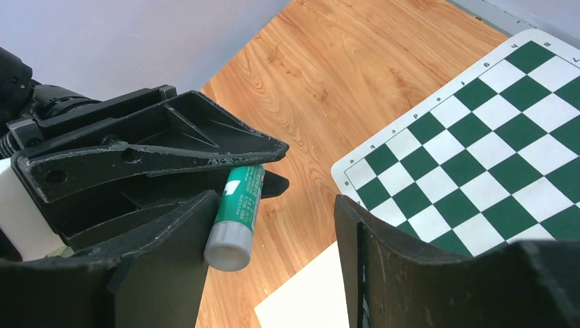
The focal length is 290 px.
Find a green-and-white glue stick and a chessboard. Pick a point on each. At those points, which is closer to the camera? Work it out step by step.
Green-and-white glue stick: at (228, 247), depth: about 12.3 cm
Chessboard: at (464, 174), depth: about 36.4 cm
Compare the depths: 12.3 < 36.4
Answer: green-and-white glue stick
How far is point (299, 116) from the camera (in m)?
0.54
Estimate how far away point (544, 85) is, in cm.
35.1
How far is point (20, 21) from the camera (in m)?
0.56
